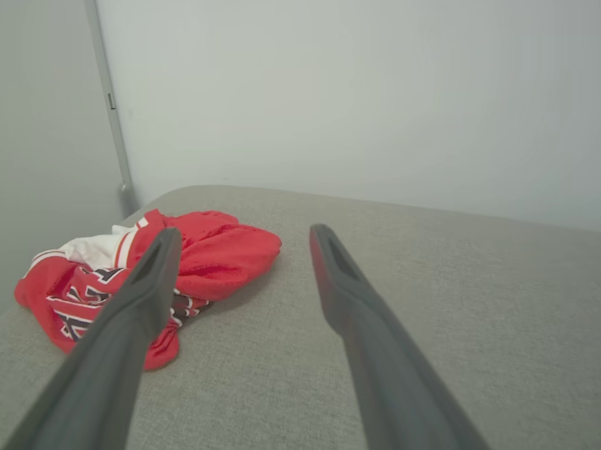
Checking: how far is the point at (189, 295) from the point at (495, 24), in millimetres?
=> 609 mm.
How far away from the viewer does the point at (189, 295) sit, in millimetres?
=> 258 mm.
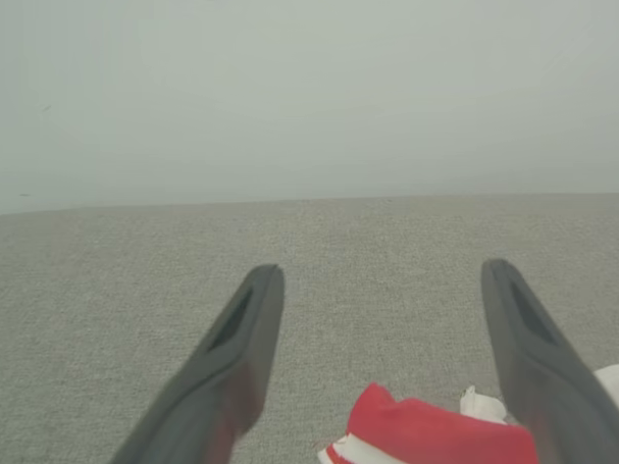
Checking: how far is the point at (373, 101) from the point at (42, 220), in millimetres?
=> 363 mm.
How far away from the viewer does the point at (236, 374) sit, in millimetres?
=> 79 mm.
